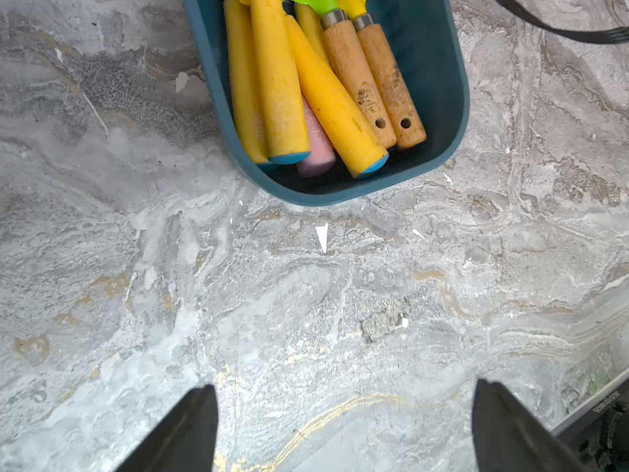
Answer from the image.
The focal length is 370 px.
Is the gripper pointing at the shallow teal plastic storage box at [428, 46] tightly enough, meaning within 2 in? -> No
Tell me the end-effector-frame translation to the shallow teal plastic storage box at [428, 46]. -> Right: 2.2 in, then up: 2.1 in, then forward: 7.9 in
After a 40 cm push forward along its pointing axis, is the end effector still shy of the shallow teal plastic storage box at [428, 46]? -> No
